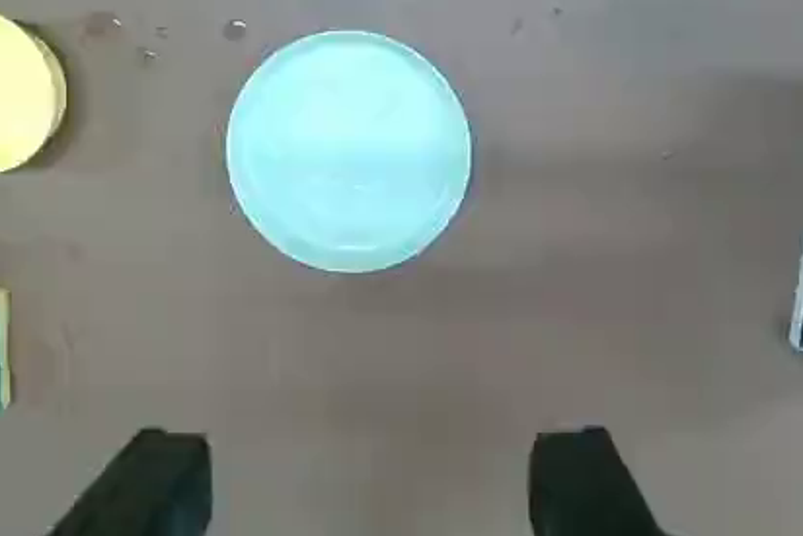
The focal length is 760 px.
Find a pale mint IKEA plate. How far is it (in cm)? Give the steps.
Pixel: (349, 149)
Opposite edges: (227, 152), (470, 152)
Size in pixels = 470 − 227 = 243 px
Actual size ≈ 18.4 cm
Distance from the camera = focal length × actual size ÷ size in pixels = 760 × 18.4 ÷ 243 = 57.5 cm
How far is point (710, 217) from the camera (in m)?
0.59
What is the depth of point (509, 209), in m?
0.59
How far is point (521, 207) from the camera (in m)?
0.59
